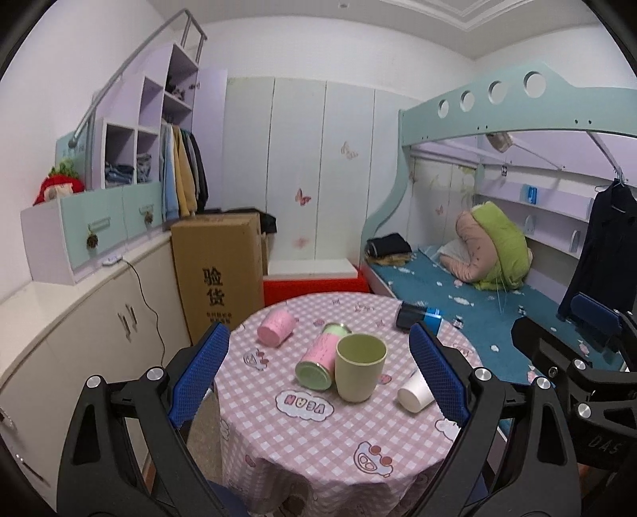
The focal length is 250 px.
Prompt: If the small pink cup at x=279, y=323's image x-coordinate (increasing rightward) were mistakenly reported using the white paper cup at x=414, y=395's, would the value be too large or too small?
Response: too large

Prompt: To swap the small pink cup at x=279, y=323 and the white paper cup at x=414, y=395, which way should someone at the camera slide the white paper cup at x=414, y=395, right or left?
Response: left

